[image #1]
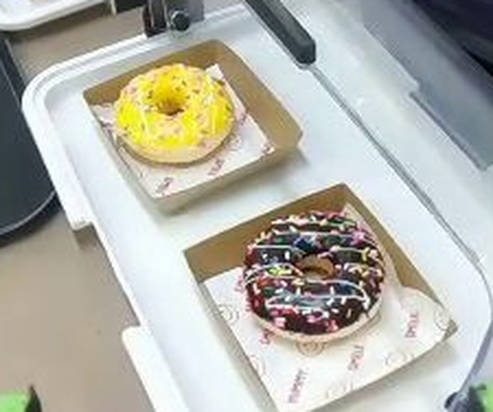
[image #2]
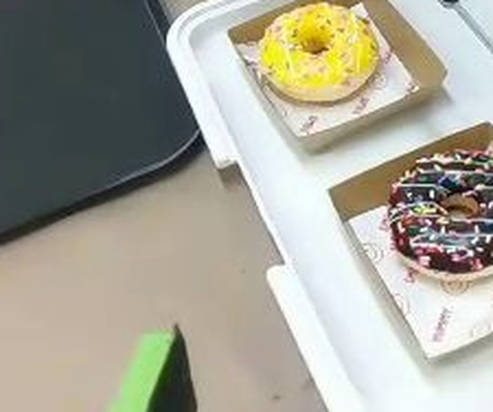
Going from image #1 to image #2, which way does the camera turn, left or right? left
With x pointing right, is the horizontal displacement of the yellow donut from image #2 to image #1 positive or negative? negative
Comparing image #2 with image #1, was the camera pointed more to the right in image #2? no
